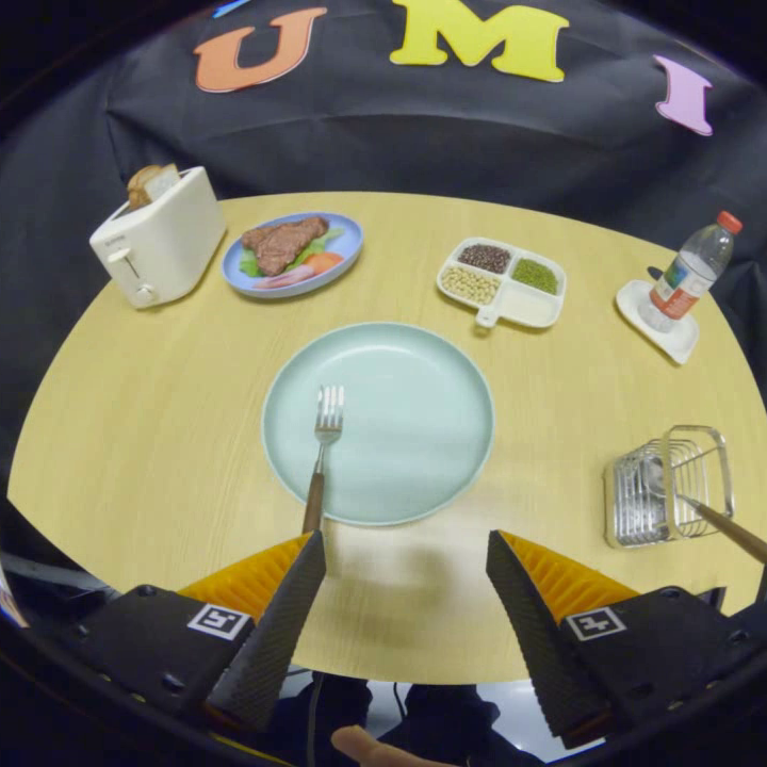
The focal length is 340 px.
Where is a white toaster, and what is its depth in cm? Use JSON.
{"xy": [159, 242], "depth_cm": 27.8}
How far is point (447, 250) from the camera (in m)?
0.477
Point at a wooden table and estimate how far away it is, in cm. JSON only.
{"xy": [156, 427], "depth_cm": 29.3}
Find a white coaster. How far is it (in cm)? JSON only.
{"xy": [657, 319], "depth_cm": 38.5}
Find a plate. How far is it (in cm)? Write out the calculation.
Position in the image: (410, 427)
Endpoints: (261, 424), (493, 424)
Size in the image = 493 − 261 = 232 px
Real size ≈ 20.9 cm
Depth = focal length × real size / size in the image = 340 × 20.9 / 232 = 30.6 cm
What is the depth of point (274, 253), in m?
0.406
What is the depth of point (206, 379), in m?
0.331
